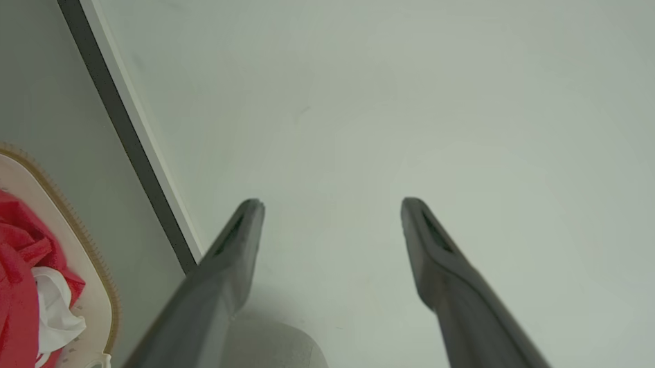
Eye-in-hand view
Operator: How far does the camera sit from the basket near column 95, row 304?
Robot: 424 mm
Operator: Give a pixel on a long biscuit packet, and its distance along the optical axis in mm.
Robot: no long biscuit packet in this image
